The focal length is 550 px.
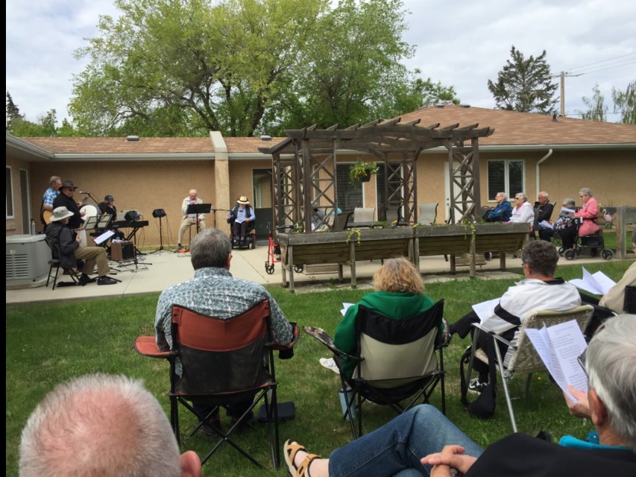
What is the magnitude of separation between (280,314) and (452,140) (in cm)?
856

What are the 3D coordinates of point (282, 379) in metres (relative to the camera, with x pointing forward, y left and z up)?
(4.58, 0.30, -1.18)

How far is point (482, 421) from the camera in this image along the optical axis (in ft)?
12.0

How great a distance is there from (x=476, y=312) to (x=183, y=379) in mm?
2010

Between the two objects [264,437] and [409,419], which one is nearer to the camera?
[409,419]

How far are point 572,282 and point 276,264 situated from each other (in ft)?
25.6

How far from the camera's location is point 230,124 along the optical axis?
1290 inches

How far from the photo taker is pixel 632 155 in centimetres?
1901

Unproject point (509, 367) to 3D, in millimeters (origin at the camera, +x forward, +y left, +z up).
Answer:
(3480, -1219, -818)

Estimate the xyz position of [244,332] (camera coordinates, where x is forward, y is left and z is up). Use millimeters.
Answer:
(3018, 401, -514)

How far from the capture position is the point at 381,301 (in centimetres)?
338

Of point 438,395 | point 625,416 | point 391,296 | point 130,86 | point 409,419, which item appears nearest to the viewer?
point 625,416

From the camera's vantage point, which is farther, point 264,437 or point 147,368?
point 147,368

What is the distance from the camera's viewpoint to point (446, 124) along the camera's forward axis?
20.1 metres

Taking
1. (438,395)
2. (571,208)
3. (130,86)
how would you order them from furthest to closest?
(130,86) > (571,208) > (438,395)

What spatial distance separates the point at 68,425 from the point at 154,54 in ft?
109

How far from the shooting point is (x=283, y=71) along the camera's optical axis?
32.6 meters

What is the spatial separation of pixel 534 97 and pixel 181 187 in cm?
4195

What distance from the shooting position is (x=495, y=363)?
3749 mm

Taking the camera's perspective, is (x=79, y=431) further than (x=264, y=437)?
No

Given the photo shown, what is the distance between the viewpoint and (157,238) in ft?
55.8

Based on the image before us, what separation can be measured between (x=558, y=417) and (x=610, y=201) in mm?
17308

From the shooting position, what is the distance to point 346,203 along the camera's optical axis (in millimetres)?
18273
